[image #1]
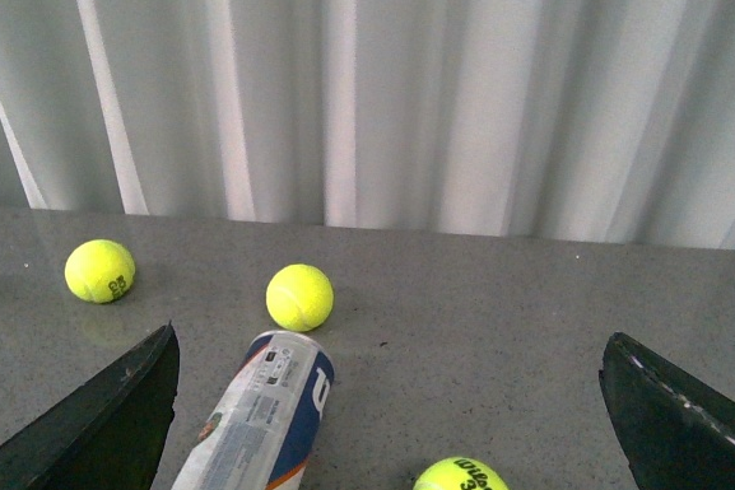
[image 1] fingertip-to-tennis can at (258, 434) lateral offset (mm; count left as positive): 61
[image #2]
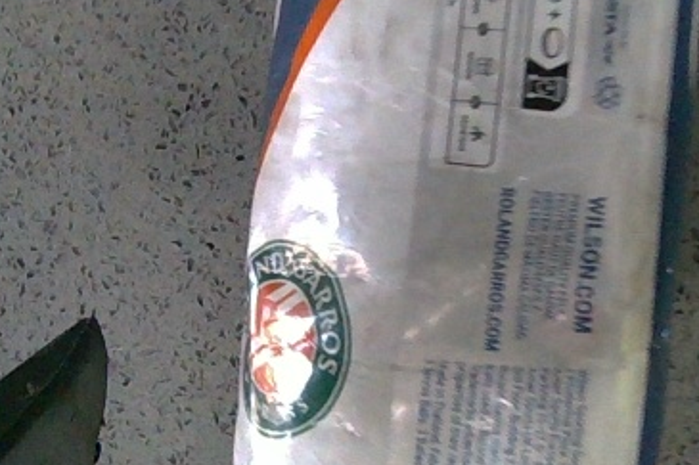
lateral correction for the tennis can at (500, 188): right
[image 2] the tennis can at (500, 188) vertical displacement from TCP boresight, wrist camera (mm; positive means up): 22
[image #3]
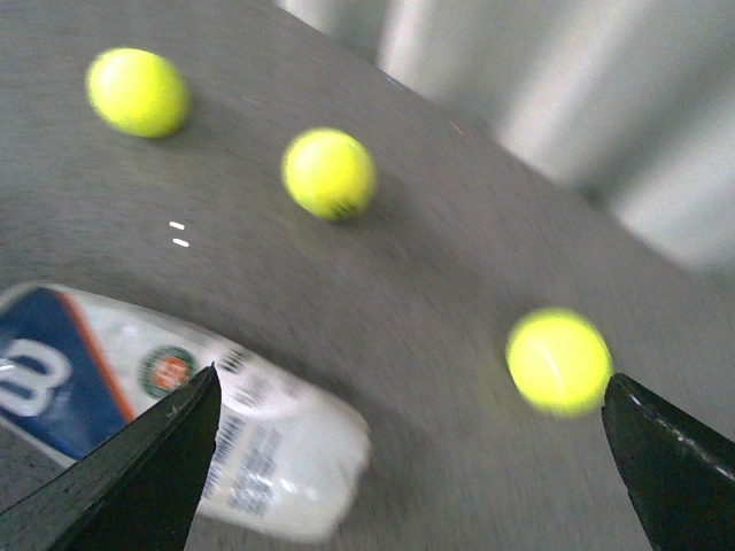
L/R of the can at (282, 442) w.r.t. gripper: left
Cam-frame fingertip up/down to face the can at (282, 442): down
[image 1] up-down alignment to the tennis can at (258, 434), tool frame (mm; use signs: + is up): -202
